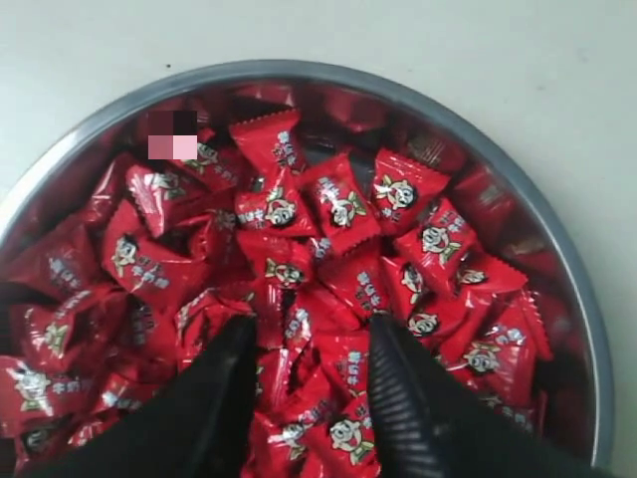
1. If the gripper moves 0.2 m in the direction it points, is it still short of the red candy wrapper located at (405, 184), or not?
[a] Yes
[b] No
b
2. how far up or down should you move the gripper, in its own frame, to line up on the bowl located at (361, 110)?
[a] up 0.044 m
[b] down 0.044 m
a
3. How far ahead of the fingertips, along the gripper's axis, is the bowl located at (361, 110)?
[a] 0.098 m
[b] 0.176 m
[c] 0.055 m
a
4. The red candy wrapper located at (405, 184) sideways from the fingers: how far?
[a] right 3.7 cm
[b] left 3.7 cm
a
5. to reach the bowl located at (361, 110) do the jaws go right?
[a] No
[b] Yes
b
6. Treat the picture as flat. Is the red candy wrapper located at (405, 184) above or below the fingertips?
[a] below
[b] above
b
